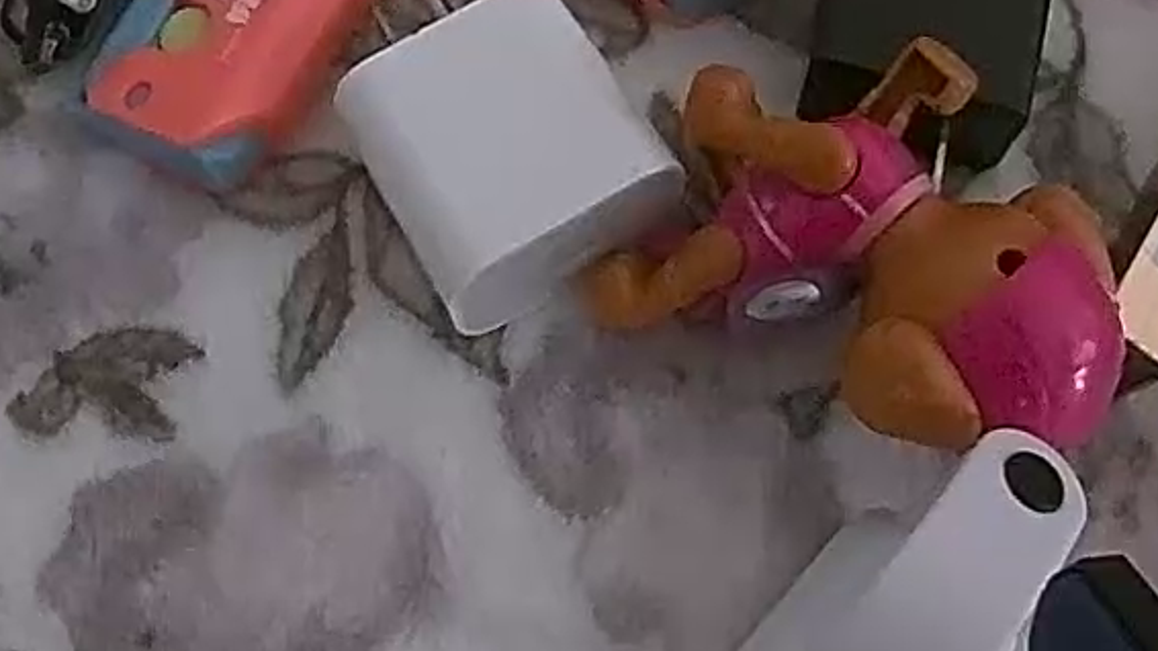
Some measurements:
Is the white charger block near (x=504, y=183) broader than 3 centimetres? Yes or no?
Yes
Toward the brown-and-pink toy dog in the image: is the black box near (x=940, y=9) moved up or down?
down
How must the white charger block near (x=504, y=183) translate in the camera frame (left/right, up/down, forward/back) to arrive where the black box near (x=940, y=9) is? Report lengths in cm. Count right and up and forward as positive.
(7.1, 2.9, 0.4)
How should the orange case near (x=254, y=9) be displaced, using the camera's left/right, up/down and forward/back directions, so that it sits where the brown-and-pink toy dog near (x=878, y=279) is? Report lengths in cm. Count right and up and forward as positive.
(9.7, -4.5, -3.9)
